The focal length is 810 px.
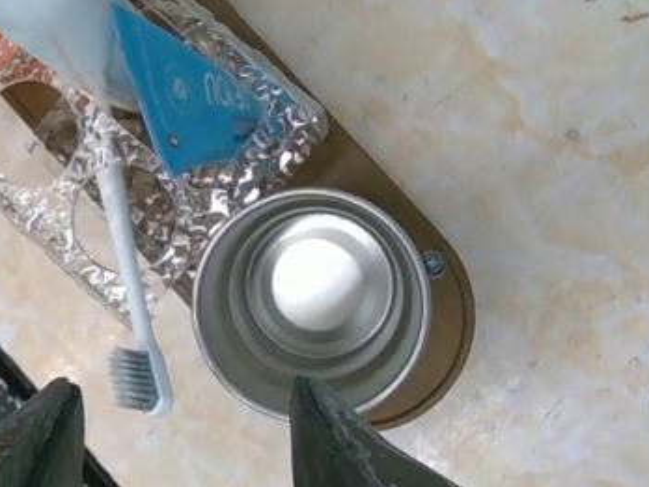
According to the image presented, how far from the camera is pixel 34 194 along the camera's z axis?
0.887 feet

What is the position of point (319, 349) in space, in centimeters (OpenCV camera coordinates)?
(-0.3, 4.5, 33.9)

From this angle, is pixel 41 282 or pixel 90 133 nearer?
pixel 90 133

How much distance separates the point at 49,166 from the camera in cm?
28.1

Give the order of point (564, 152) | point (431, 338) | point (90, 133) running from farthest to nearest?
1. point (564, 152)
2. point (431, 338)
3. point (90, 133)

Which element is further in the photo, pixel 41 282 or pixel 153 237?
pixel 41 282

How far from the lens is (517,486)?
37.6cm

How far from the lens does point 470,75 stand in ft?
1.21

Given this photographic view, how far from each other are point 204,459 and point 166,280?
0.14 meters

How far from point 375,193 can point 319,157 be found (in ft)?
0.09

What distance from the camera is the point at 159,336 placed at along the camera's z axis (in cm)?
37.8

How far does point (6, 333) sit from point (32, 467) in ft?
1.02

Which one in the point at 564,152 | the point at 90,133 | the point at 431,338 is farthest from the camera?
the point at 564,152

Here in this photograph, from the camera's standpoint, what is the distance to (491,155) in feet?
1.22

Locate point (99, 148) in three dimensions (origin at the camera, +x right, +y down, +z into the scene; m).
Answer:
(-0.077, -0.032, 0.268)

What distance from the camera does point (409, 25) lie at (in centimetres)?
37.0

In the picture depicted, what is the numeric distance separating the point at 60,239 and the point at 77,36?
8.6cm

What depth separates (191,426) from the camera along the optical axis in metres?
0.38

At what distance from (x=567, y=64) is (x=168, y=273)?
205 mm

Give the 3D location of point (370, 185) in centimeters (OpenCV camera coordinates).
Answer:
(1.8, -2.4, 34.7)

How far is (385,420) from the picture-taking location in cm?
34.9

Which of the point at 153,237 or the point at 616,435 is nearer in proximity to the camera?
the point at 153,237
